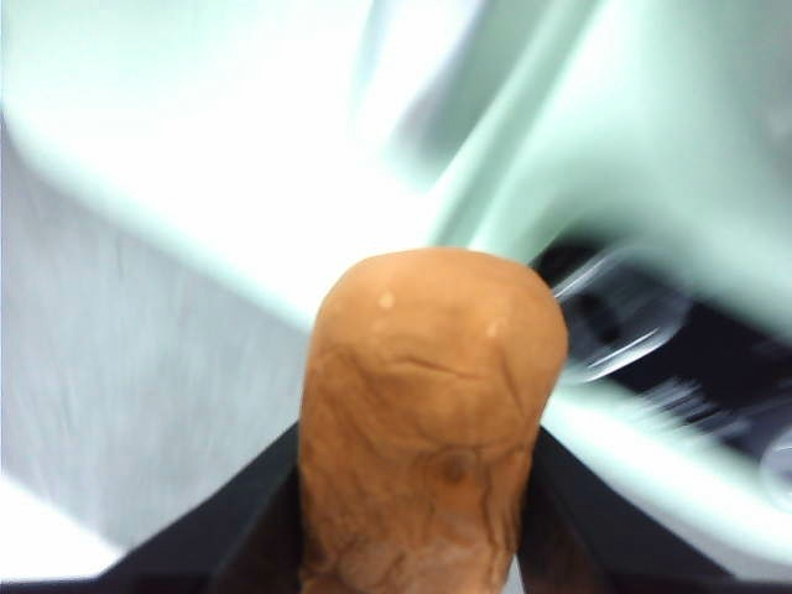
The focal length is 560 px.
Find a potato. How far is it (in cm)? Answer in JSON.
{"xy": [427, 421], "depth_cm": 8.9}
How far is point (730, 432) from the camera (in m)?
0.182
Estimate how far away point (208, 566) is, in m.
0.069
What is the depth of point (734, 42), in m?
0.156
